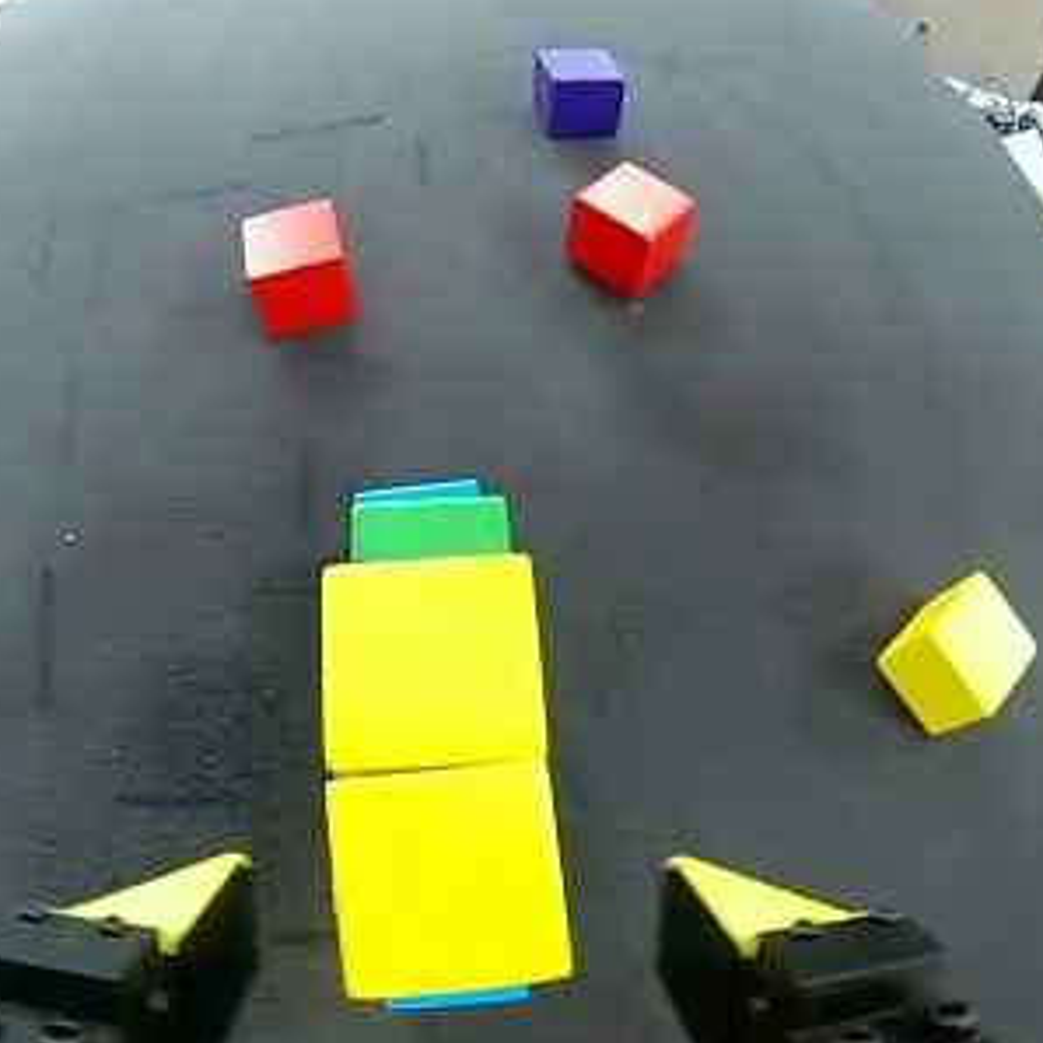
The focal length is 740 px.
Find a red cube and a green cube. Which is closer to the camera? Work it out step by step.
Red cube: at (635, 218), depth ≈ 20.8 cm
Green cube: at (439, 526), depth ≈ 14.1 cm
Comparison: 14.1 < 20.8
Closer to the camera: green cube
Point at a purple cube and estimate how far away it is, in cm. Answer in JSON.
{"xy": [579, 78], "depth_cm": 23.5}
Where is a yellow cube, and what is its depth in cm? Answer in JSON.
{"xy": [960, 656], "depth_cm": 15.8}
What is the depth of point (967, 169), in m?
0.270
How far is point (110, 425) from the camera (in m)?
0.221
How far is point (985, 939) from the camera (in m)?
0.160
